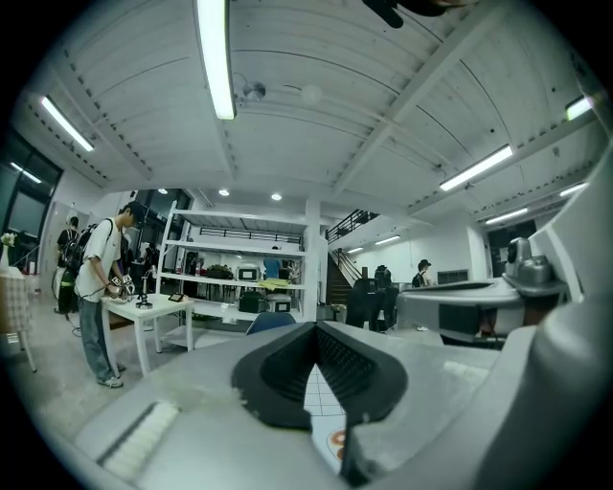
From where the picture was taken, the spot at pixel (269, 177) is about 2.35 m away.
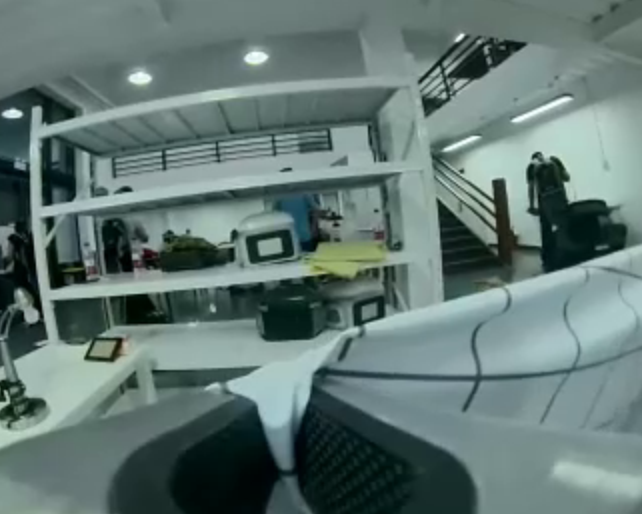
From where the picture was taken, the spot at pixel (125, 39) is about 1.46 m away.
